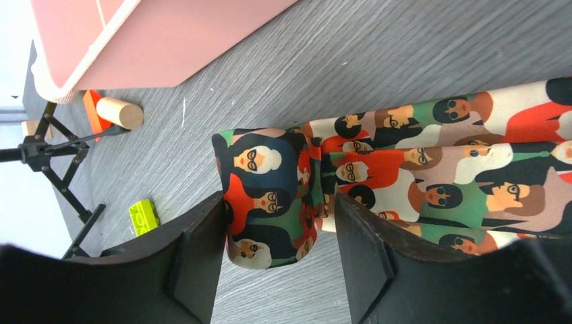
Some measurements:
[INFO] the small roll breadth: 0.022 m
[INFO] the wooden block @ (100, 124) / the small roll @ (118, 111) distance: 0.065 m
